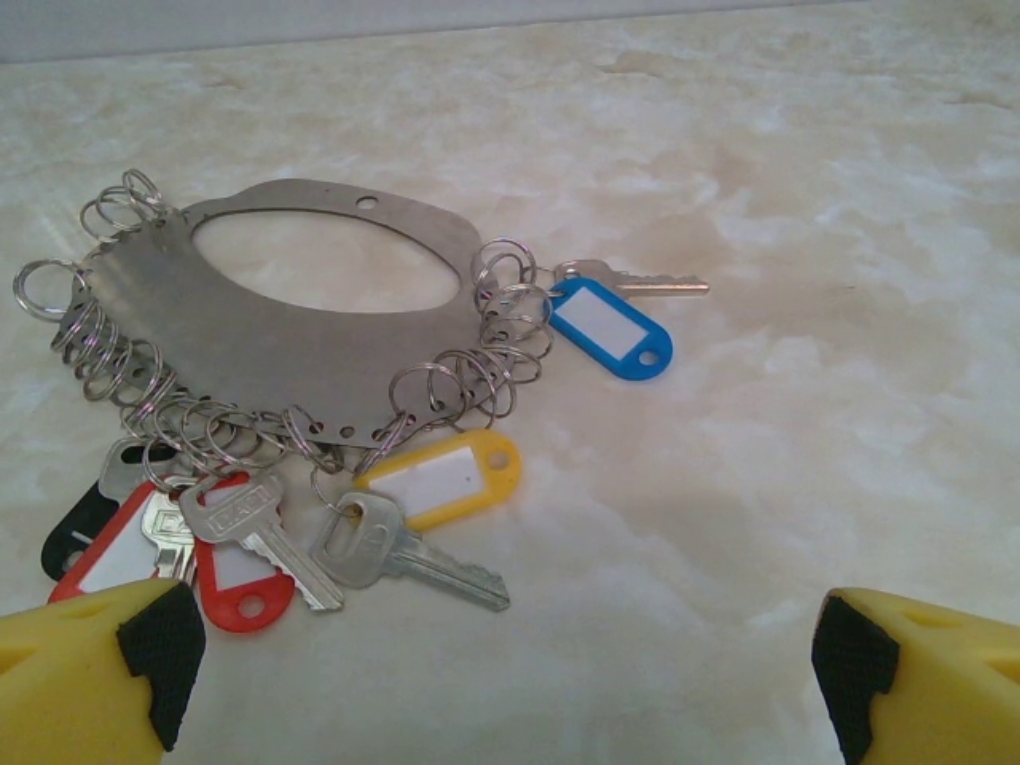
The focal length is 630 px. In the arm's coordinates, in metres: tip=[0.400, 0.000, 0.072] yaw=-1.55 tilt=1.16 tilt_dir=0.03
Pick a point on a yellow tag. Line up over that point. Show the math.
Yellow tag: at (442, 478)
Going straight down, the gripper lands at: (508, 713)
Gap right in the image ≈ -0.018 m
Gap up in the image ≈ 0.058 m
Image right, in the arm's axes = (cos(yaw), sin(yaw)) = (cos(-1.55), sin(-1.55)) = (0.021, -1.000)
Image up, in the arm's axes = (-sin(yaw), cos(yaw)) = (1.000, 0.021)
Move = gap right × image right + gap up × image up = -0.018 × (0.021, -1.000) + 0.058 × (1.000, 0.021) = (0.058, 0.019) m
Goal = tip + move = (0.400, 0.000) + (0.058, 0.019) = (0.458, 0.019) m
Distance to move = √(0.058² + 0.019²) = 0.061 m
Lined up to begin with (within 0.02 m)? 0.061 ≥ 0.02, so no
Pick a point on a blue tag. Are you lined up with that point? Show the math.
Blue tag: at (609, 327)
Going straight down, the gripper lands at: (508, 713)
Gap right in the image ≈ 0.034 m
Gap up in the image ≈ 0.113 m
Image right, in the arm's axes = (cos(yaw), sin(yaw)) = (cos(-1.55), sin(-1.55)) = (0.021, -1.000)
Image up, in the arm's axes = (-sin(yaw), cos(yaw)) = (1.000, 0.021)
Move = gap right × image right + gap up × image up = 0.034 × (0.021, -1.000) + 0.113 × (1.000, 0.021) = (0.114, -0.032) m
Goal = tip + move = (0.400, 0.000) + (0.114, -0.032) = (0.514, -0.032) m
Distance to move = √(0.114² + (-0.032)²) = 0.118 m
Lined up (within 0.02 m)? 0.118 ≥ 0.02, so no
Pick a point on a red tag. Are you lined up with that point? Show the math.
Red tag: at (241, 590)
Going straight down, the gripper lands at: (508, 713)
Gap right in the image ≈ -0.067 m
Gap up in the image ≈ 0.027 m
Image right, in the arm's axes = (cos(yaw), sin(yaw)) = (cos(-1.55), sin(-1.55)) = (0.021, -1.000)
Image up, in the arm's axes = (-sin(yaw), cos(yaw)) = (1.000, 0.021)
Move = gap right × image right + gap up × image up = -0.067 × (0.021, -1.000) + 0.027 × (1.000, 0.021) = (0.026, 0.068) m
Goal = tip + move = (0.400, 0.000) + (0.026, 0.068) = (0.426, 0.068) m
Distance to move = √(0.026² + 0.068²) = 0.073 m
Lined up (within 0.02 m)? 0.073 ≥ 0.02, so no
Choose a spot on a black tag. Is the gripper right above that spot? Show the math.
Black tag: at (74, 536)
Going straight down, the gripper lands at: (508, 713)
Gap right in the image ≈ -0.118 m
Gap up in the image ≈ 0.042 m
Image right, in the arm's axes = (cos(yaw), sin(yaw)) = (cos(-1.55), sin(-1.55)) = (0.021, -1.000)
Image up, in the arm's axes = (-sin(yaw), cos(yaw)) = (1.000, 0.021)
Move = gap right × image right + gap up × image up = -0.118 × (0.021, -1.000) + 0.042 × (1.000, 0.021) = (0.040, 0.119) m
Goal = tip + move = (0.400, 0.000) + (0.040, 0.119) = (0.440, 0.119) m
Distance to move = √(0.040² + 0.119²) = 0.126 m
Lined up (within 0.02 m)? 0.126 ≥ 0.02, so no
